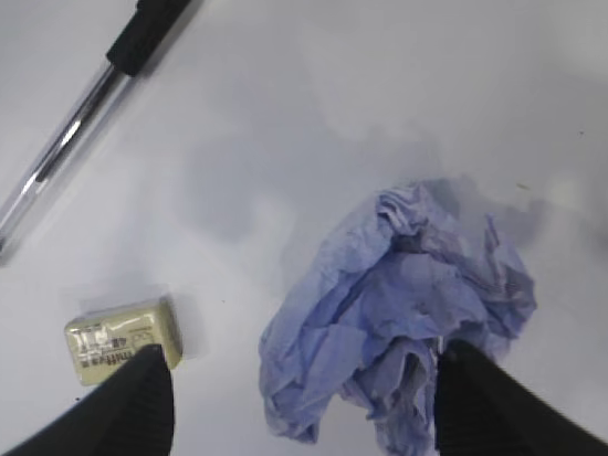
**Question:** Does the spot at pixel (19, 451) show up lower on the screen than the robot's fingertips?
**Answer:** yep

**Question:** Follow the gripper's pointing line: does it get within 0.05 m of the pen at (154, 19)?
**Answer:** nope

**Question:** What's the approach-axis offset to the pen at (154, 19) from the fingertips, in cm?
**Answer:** 7.2 cm

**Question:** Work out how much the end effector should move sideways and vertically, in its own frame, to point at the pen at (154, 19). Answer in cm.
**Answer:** left: 4.1 cm, then up: 6.7 cm

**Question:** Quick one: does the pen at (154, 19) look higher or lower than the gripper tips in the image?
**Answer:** higher

